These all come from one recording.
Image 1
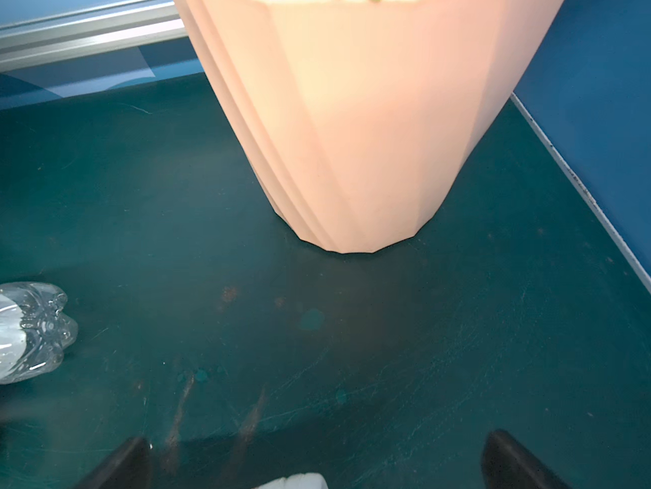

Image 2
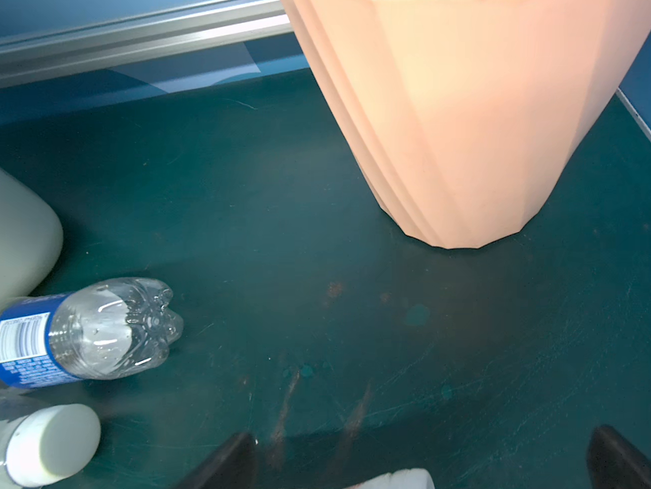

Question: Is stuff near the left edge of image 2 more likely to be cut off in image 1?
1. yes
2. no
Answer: 1.

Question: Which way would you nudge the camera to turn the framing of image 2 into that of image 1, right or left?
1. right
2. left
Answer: 1.

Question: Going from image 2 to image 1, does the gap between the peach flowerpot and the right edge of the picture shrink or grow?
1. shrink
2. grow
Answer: 2.

